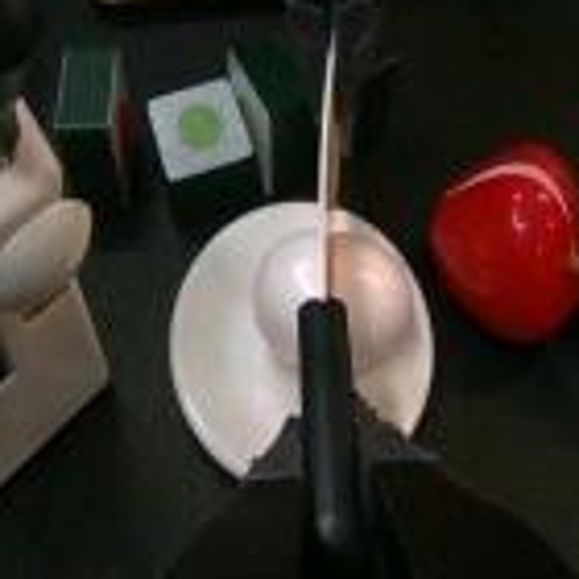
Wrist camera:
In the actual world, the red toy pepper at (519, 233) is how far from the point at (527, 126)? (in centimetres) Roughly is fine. Close to 11 centimetres.
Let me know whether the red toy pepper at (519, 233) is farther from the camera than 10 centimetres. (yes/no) Yes
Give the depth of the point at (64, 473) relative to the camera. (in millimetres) I'd say 243 millimetres.
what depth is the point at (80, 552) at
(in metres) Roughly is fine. Roughly 0.23 metres.
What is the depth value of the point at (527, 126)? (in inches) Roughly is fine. Estimated at 13 inches.
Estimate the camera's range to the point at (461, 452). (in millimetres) The camera is 254 millimetres from the point at (461, 452).
